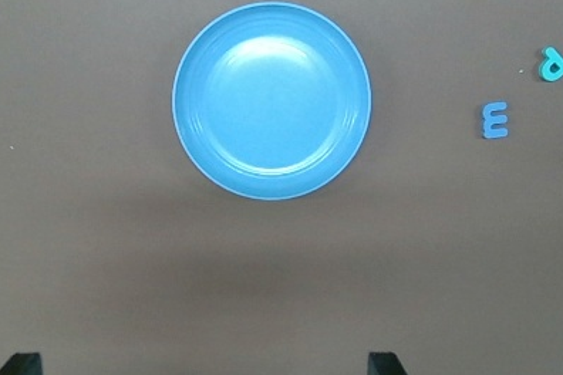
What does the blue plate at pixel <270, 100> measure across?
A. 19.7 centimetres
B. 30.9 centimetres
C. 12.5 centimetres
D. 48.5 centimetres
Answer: A.
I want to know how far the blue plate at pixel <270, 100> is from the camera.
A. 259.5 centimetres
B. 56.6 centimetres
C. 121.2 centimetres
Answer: B.
